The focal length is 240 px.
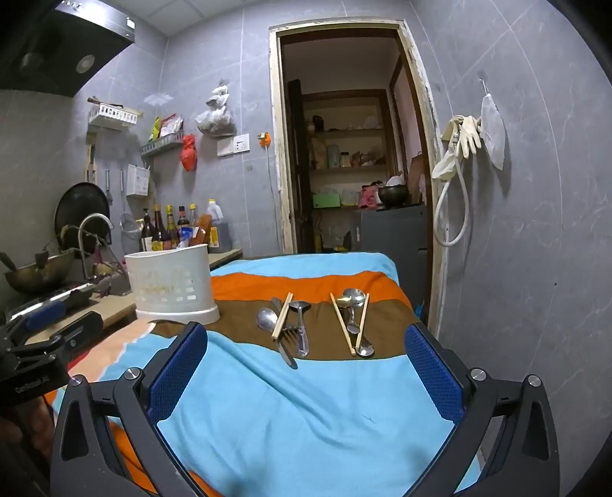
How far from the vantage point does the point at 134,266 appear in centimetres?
34.2

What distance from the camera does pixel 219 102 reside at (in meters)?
0.894

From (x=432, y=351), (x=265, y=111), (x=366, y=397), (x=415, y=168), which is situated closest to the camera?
(x=432, y=351)

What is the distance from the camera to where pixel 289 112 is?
1.089m

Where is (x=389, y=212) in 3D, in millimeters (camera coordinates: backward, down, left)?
(-1316, -253, -508)

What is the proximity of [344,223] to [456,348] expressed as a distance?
5.070ft

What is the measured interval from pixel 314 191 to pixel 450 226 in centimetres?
158.2

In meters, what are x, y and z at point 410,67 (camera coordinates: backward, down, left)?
(-0.821, -0.962, -0.548)

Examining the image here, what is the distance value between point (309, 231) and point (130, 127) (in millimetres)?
1494

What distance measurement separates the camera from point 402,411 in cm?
15.7

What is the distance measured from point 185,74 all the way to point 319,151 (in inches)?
58.87

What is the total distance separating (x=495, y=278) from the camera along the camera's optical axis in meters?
0.651

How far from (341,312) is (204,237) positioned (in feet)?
2.692

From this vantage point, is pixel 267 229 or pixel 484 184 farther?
pixel 267 229

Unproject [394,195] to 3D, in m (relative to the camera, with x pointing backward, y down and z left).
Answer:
(-1.425, -0.395, -0.597)

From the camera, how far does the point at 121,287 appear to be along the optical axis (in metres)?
0.551

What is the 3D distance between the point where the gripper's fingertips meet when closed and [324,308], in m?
0.261

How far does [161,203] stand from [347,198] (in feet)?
5.454

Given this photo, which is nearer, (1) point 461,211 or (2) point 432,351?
(2) point 432,351

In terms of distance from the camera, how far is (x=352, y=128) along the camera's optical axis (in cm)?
205.5

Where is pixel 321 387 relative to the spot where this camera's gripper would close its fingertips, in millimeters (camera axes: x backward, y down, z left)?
(-74, 92, -17)

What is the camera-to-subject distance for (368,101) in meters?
1.985

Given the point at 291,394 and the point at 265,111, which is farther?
the point at 265,111

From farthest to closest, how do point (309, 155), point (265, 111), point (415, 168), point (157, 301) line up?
1. point (309, 155)
2. point (415, 168)
3. point (265, 111)
4. point (157, 301)

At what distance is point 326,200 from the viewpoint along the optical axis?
2.123 metres

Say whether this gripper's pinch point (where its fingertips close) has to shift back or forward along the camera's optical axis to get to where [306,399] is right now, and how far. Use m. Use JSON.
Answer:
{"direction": "forward", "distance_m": 0.052}

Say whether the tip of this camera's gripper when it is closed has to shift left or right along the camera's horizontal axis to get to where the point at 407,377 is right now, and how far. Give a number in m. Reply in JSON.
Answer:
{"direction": "right", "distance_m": 0.106}
